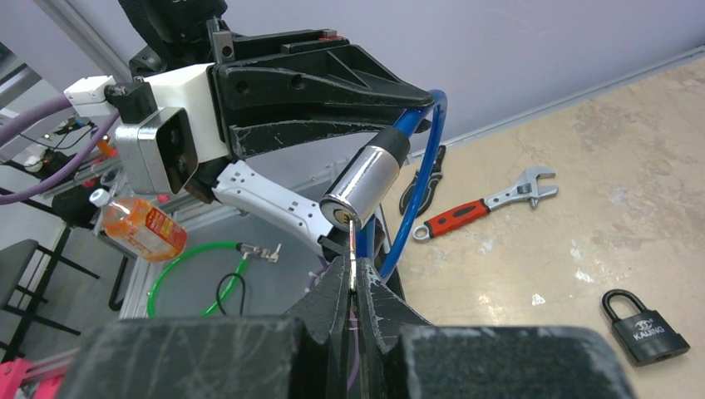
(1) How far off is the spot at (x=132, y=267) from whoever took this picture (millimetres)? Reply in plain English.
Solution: In camera coordinates, the spot at (x=132, y=267) has a depth of 2134 mm.
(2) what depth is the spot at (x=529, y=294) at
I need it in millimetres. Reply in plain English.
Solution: Measured from the camera, the spot at (x=529, y=294) is 503 mm away.
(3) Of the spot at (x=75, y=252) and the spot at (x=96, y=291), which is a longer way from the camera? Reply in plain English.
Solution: Ranking the spot at (x=75, y=252) and the spot at (x=96, y=291) by depth, the farther comes out as the spot at (x=75, y=252).
